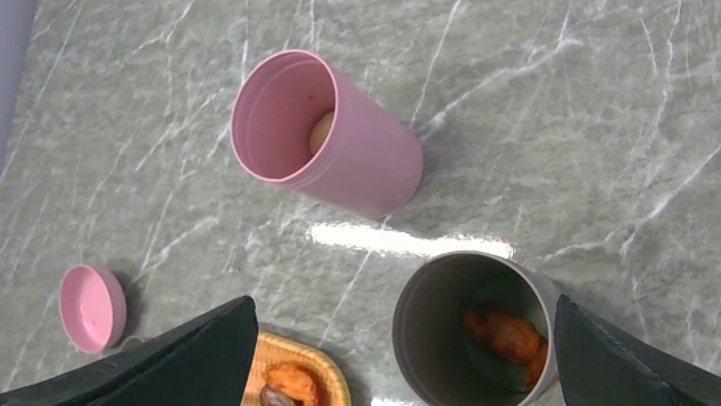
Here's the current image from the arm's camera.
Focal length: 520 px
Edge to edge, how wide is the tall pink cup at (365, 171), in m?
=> 0.10 m.
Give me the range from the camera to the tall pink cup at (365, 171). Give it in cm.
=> 44 cm.
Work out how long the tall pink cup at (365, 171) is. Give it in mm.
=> 180 mm.
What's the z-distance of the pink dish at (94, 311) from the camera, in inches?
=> 27 in.
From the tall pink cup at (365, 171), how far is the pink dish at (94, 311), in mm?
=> 470 mm.
